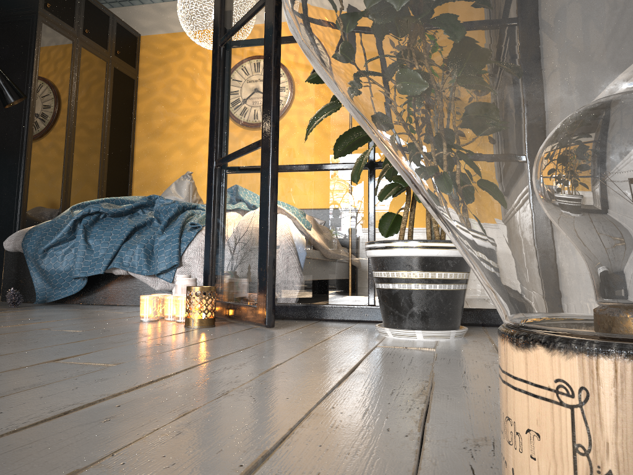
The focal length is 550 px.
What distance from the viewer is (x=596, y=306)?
256mm

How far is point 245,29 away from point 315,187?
71 cm

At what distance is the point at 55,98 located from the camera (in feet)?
14.3

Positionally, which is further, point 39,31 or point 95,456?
point 39,31

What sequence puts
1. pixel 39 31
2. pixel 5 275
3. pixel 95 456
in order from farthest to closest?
pixel 39 31 → pixel 5 275 → pixel 95 456

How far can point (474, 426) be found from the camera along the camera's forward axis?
28.6 inches

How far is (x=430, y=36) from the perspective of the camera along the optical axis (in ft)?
0.76

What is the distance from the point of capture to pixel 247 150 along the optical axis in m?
2.07

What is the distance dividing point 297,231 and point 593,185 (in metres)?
2.09

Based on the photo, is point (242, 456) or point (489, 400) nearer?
point (242, 456)

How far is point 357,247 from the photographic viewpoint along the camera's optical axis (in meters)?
2.24

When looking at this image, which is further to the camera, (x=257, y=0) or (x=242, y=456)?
(x=257, y=0)

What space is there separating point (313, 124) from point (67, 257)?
6.08 feet

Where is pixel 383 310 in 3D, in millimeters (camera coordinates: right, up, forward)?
(213, -229, 1745)

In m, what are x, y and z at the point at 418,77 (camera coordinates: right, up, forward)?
(0.05, 0.07, 0.25)

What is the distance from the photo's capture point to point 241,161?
214 centimetres

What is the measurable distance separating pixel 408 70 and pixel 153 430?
1.93 ft

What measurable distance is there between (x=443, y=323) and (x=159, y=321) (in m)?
1.09

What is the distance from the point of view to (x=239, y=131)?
217 centimetres

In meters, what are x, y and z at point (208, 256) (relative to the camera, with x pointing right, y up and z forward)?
(-0.46, -0.08, 2.36)

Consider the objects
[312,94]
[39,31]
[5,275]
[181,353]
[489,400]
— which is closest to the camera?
[489,400]

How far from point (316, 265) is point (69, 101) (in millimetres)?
3306

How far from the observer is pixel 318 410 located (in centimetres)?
80
